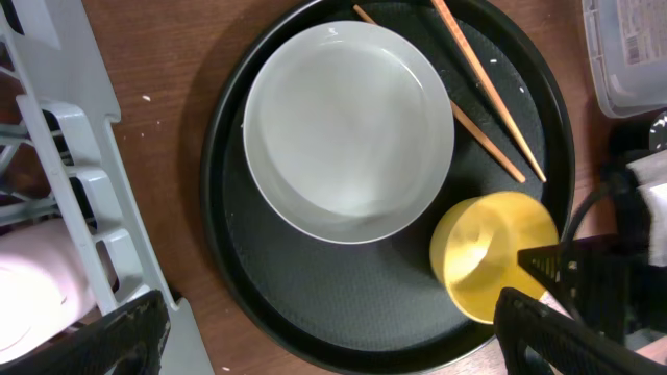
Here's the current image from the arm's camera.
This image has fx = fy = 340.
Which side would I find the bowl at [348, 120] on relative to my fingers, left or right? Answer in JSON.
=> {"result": "right"}
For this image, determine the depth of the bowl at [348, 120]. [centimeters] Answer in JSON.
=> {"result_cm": 30.3}
